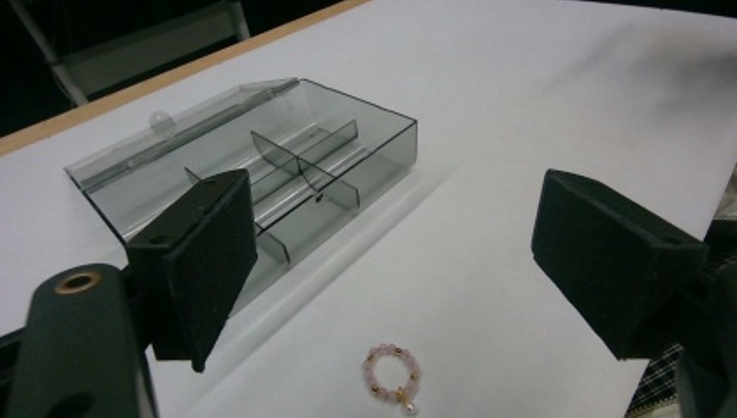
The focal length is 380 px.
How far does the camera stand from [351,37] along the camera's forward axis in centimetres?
50.7

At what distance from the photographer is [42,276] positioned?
251mm

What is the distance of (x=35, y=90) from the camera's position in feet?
4.40

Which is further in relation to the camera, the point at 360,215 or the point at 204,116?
the point at 204,116

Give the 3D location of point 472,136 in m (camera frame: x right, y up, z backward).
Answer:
(0.087, 0.061, -0.318)

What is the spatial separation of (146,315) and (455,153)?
10.49 inches

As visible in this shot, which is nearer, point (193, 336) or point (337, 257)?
point (193, 336)

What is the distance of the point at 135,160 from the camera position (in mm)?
252

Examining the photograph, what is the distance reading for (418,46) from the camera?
18.39 inches

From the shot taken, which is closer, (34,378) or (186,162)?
(34,378)

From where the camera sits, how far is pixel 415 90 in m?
0.39

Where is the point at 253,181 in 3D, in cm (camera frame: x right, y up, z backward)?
(-9.0, 2.1, -29.8)

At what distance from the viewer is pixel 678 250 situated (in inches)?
2.66

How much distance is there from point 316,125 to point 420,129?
9.3 cm

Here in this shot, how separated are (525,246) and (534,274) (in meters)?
0.02

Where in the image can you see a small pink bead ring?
(392,374)

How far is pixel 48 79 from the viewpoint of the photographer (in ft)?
4.44

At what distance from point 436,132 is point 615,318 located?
0.27 metres
